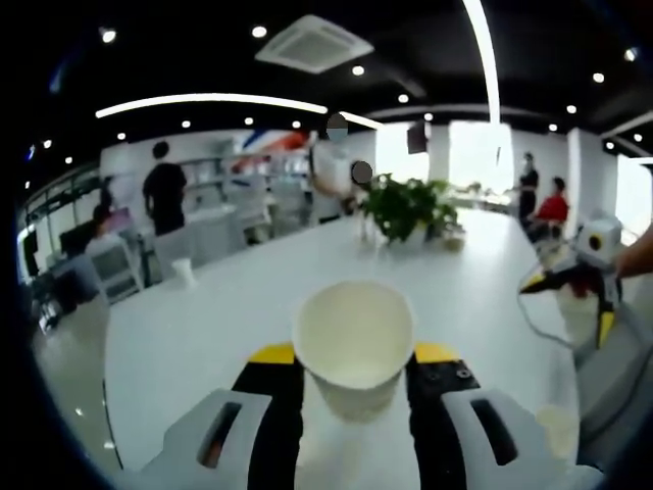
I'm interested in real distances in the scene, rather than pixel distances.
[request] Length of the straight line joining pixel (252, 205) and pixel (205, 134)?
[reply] around 9.4 feet
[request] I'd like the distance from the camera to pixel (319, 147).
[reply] around 4.6 feet
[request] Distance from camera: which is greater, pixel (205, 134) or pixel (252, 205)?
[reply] pixel (205, 134)
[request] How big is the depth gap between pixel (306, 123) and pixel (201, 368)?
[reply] around 16.1 feet
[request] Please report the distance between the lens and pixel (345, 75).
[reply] around 9.0 feet
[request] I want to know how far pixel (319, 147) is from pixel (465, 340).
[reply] around 4.8 feet
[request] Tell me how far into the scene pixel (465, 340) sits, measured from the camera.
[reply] around 1.2 feet
